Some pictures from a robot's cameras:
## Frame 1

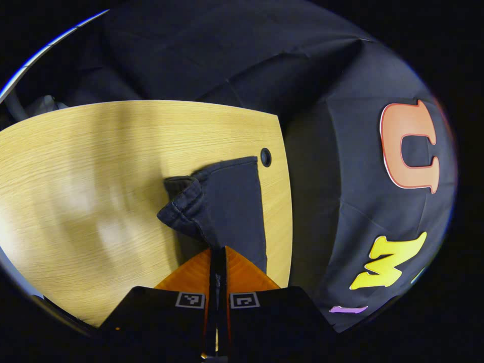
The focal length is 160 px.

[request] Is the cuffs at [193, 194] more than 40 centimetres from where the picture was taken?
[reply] no
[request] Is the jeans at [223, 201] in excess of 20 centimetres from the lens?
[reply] yes
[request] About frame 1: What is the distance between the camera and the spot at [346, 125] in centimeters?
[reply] 35 centimetres
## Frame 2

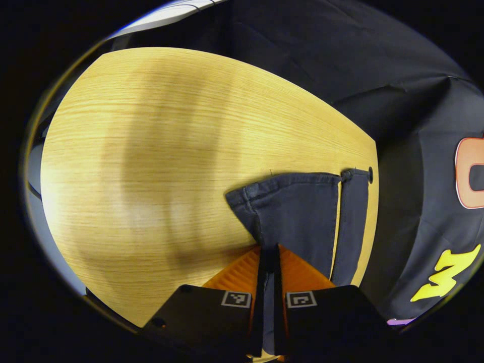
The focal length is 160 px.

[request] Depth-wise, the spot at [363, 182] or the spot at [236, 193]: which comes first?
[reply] the spot at [236, 193]
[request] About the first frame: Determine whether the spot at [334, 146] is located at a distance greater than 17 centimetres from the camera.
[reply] yes
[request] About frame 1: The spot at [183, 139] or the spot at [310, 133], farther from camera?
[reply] the spot at [310, 133]
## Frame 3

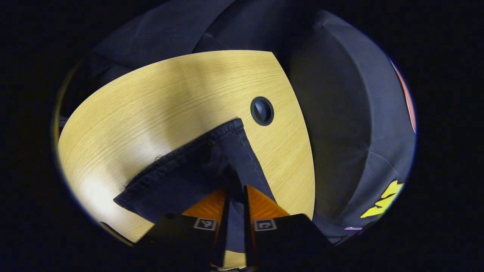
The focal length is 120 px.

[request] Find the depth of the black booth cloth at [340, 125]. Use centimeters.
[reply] 20 centimetres
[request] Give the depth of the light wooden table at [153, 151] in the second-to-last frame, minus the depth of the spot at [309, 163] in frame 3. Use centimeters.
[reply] -21 centimetres
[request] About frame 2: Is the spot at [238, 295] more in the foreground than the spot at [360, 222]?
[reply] yes
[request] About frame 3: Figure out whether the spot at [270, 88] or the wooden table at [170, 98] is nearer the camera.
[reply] the wooden table at [170, 98]
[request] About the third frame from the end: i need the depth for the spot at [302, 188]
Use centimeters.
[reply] 50 centimetres
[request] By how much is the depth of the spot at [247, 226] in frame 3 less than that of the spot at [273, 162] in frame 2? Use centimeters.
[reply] 9 centimetres
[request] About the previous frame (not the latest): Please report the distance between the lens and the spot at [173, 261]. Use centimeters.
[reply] 10 centimetres
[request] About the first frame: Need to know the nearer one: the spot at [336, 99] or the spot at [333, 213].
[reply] the spot at [336, 99]
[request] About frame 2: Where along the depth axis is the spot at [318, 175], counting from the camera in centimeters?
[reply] 18 centimetres
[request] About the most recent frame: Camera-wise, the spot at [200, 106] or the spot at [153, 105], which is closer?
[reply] the spot at [153, 105]
